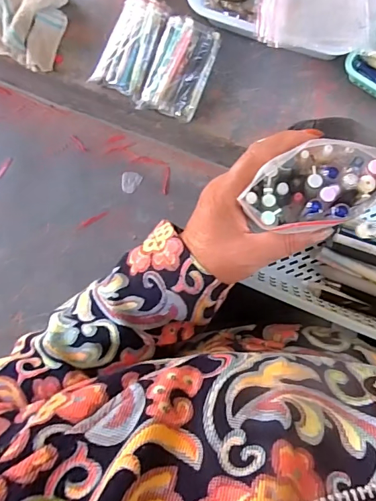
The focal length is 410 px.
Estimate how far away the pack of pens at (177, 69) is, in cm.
67.9
